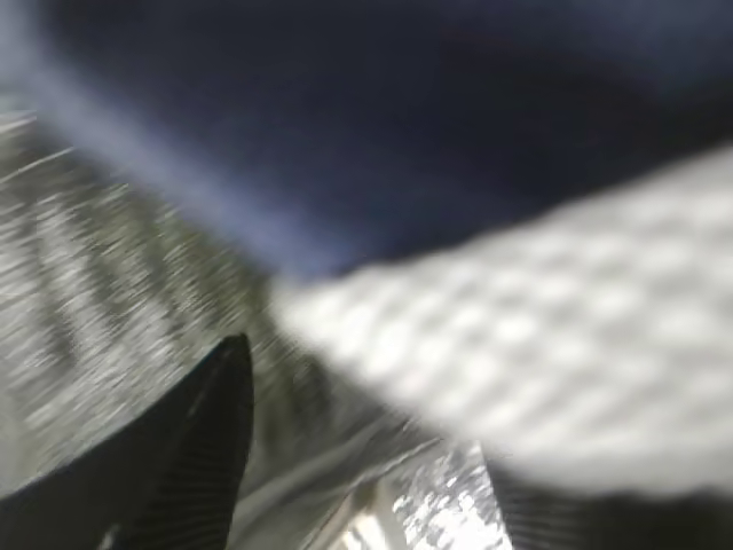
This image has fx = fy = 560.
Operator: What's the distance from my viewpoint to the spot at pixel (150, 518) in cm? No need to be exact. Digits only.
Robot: 7
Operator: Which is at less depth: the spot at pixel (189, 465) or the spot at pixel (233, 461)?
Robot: spot at pixel (189, 465)
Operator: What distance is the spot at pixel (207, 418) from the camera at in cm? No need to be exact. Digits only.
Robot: 9
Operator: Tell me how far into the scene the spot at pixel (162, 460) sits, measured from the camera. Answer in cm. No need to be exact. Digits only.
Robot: 7
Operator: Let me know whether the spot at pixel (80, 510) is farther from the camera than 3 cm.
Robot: yes
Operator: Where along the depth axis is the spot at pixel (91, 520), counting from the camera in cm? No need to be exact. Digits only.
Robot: 6
